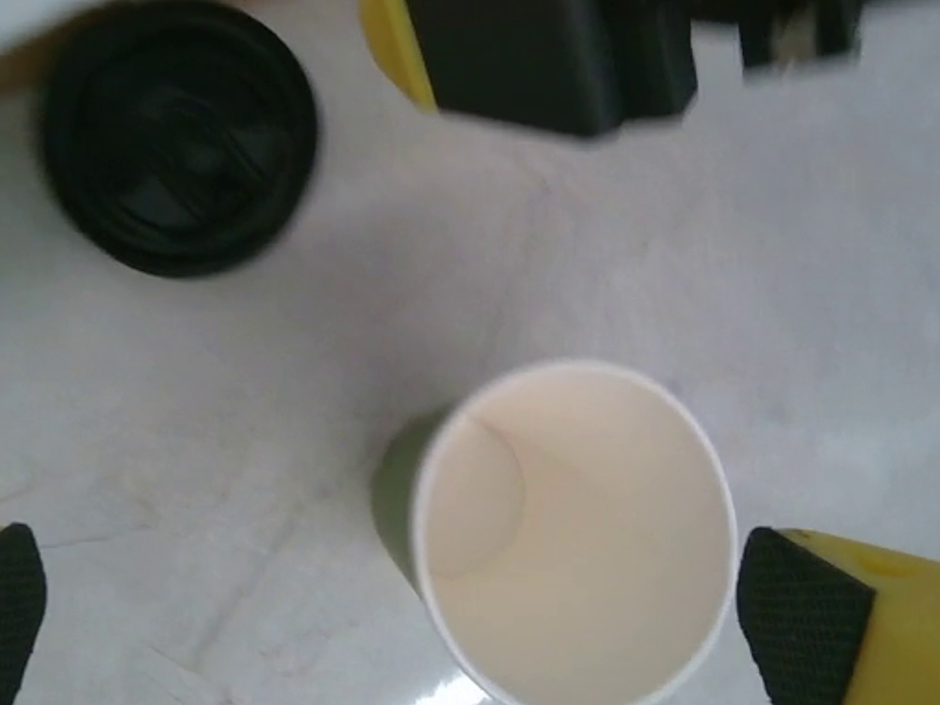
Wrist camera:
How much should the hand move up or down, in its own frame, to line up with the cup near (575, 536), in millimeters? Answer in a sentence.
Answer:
Go 112 millimetres down.
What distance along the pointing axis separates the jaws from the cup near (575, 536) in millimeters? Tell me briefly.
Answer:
119 millimetres.
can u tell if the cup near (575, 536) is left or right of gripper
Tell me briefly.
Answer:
right
